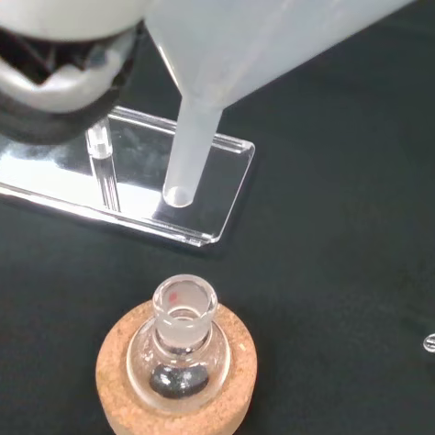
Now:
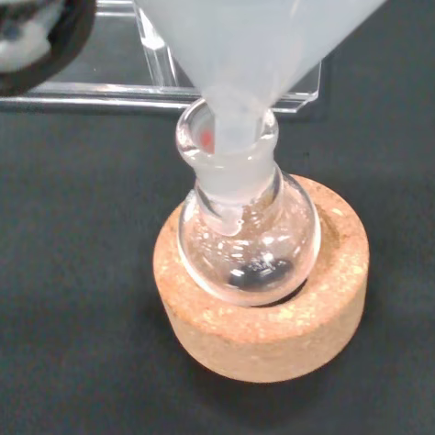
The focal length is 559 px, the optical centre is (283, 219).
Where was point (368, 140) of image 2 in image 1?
[295, 270]
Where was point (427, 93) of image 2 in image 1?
[354, 236]
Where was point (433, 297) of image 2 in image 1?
[300, 421]
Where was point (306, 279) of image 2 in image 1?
[202, 399]
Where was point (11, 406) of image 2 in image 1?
out of view
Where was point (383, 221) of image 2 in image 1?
[284, 346]
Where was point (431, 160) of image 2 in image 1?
[338, 300]
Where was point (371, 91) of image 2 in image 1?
[312, 223]
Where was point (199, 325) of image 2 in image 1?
[116, 417]
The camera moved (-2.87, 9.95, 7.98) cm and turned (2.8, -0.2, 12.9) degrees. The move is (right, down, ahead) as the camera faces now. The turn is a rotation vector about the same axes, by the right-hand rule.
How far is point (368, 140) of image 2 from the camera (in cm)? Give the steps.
Match in image 1: (295, 270)
Lens distortion: small
Without the rotation = (295, 270) rotated by (-2.8, 0.2, -12.9) degrees = (311, 293)
Disparity in y = 293 − 140 = 153 px
Pixels from centre = 293 − 219 = 74 px
Depth = (focal length × move down − pixels from centre × move ahead) ÷ disparity = (559 × 9.95 − 74 × 7.98) ÷ 153 = (5562.05 − 590.52) ÷ 153 = 4971.53 ÷ 153 = 32.5 cm
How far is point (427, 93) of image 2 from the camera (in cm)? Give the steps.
Match in image 1: (354, 236)
Lens distortion: small
Without the rotation = (354, 236) rotated by (-2.8, 0.2, -12.9) degrees = (361, 247)
Disparity in y = 247 − 93 = 154 px
Pixels from centre = 247 − 219 = 28 px
Depth = (focal length × move down − pixels from centre × move ahead) ÷ disparity = (559 × 9.95 − 28 × 7.98) ÷ 154 = (5562.05 − 223.44) ÷ 154 = 5338.61 ÷ 154 = 34.7 cm
